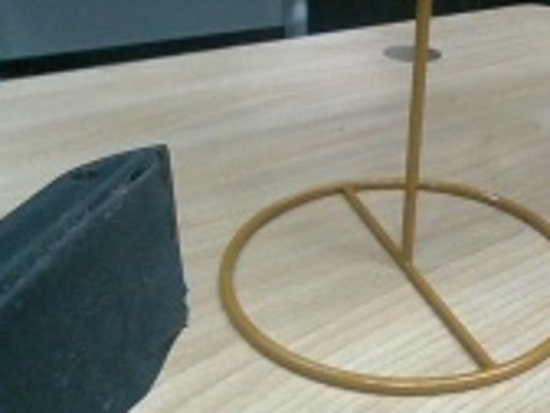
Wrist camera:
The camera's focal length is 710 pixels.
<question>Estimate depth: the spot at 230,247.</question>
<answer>33.4 cm</answer>
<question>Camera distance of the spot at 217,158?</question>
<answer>42.6 cm</answer>
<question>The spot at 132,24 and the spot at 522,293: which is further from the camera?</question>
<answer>The spot at 132,24</answer>
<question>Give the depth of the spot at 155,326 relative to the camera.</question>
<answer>9.6 cm</answer>
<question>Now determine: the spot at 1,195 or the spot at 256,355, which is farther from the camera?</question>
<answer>The spot at 1,195</answer>
